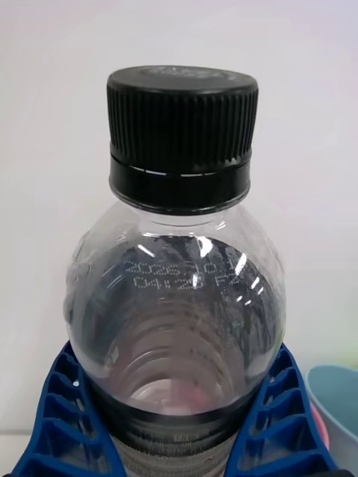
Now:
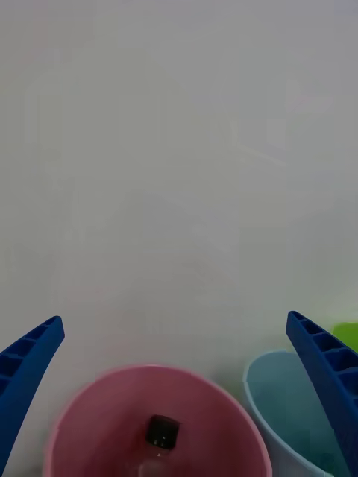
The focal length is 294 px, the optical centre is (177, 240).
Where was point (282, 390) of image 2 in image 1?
[332, 405]
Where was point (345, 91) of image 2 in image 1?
out of view
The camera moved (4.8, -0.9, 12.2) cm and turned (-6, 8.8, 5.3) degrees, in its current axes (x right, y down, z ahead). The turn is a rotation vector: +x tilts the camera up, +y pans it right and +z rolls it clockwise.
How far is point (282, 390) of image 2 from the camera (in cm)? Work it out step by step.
Same point in image 1: (332, 405)
Lens distortion: small
Corrected for the turn = (332, 405) rotated by (6, -8.8, -5.3) degrees = (284, 346)
Parallax in y = 346 - 390 = -44 px
Pixels from centre = 346 - 240 = 106 px
Depth = (focal length × move down - pixels from centre × move ahead) / parallax = (294 × (-0.9) - 106 × 12.2) / (-44) = (-264.6 - 1293.2) / (-44) = -1557.8 / (-44) = 35.4 cm
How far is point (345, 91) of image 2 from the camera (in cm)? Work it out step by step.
Same point in image 1: out of view, so can't triangulate
Estimated depth ≈ 35.0 cm
